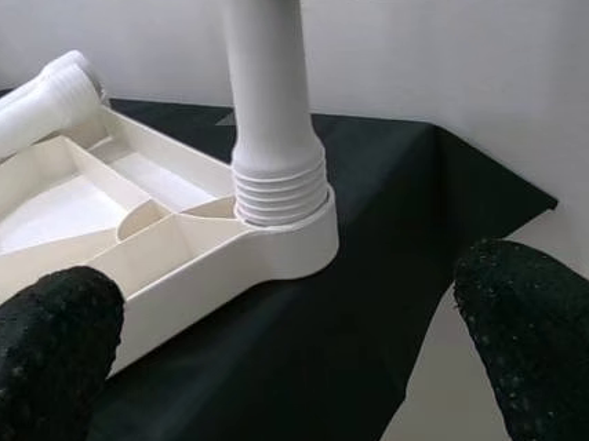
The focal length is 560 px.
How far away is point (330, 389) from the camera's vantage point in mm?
314

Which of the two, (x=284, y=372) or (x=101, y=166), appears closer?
(x=284, y=372)

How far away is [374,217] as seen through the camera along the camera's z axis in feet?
1.169

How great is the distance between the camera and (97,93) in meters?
0.457

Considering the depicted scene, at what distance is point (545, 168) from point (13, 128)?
399mm

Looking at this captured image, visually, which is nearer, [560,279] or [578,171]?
[560,279]

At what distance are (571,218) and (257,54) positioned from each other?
0.274 metres

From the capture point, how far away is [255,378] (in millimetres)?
271

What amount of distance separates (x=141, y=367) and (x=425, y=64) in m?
0.287

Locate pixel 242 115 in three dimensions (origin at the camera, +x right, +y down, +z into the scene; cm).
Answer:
(-2.6, -5.1, 27.2)

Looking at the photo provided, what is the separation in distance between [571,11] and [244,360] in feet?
0.899

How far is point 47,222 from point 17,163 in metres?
0.069

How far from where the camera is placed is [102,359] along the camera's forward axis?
3.43 inches

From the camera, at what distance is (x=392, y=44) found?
41.7 centimetres

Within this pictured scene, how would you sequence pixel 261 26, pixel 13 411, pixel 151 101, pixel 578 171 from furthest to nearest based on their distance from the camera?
pixel 151 101 > pixel 578 171 > pixel 261 26 > pixel 13 411

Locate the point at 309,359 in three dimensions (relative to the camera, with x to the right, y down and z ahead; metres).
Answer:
(0.008, 0.075, 0.301)

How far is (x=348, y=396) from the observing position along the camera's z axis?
327 millimetres

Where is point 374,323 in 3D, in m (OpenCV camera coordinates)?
(0.049, 0.064, 0.348)

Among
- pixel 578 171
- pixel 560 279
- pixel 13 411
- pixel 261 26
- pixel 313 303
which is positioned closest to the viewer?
pixel 13 411

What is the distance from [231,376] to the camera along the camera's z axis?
263 mm

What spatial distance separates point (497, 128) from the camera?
15.97 inches

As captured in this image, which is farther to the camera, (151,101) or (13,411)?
(151,101)

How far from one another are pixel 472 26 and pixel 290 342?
0.787ft
